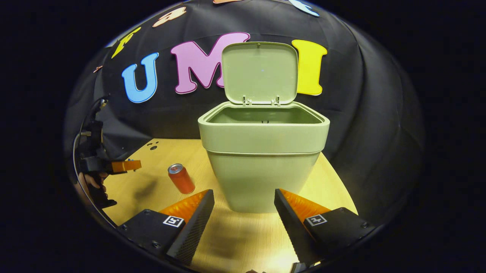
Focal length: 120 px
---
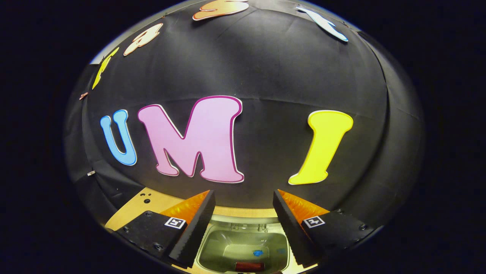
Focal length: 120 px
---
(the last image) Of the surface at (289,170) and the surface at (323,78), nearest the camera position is the surface at (323,78).
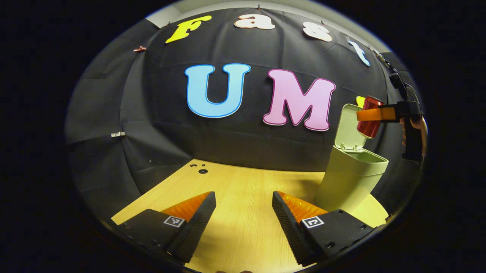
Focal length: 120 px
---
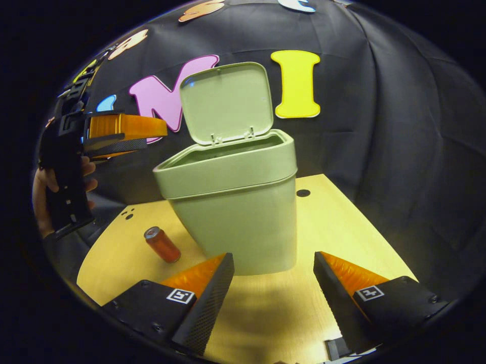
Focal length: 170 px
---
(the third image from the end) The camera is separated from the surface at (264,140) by 0.31 m.
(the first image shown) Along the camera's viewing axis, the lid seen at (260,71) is 0.26 m out.
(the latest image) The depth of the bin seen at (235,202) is 0.20 m.
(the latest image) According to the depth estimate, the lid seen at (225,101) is 0.31 m from the camera.
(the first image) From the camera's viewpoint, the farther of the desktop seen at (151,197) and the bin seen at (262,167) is the desktop.
